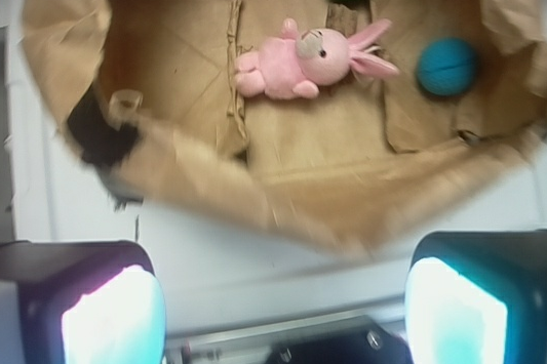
open gripper how much for the blue ball?
The real width of the blue ball is roughly 3.7 centimetres.
